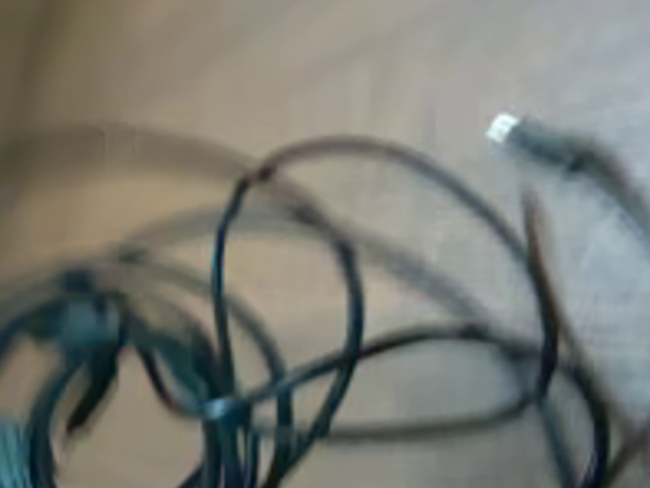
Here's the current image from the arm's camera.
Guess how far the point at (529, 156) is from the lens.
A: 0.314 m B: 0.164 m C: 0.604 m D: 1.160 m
A: 0.314 m
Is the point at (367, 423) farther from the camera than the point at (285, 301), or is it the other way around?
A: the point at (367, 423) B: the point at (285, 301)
B: the point at (285, 301)
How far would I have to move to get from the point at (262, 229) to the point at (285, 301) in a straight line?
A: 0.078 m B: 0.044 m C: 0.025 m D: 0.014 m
B: 0.044 m
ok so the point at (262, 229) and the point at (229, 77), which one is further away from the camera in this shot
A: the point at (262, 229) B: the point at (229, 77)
B: the point at (229, 77)
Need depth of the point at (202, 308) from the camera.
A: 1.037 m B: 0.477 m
B: 0.477 m
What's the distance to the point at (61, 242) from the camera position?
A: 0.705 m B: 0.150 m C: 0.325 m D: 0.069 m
A: 0.705 m
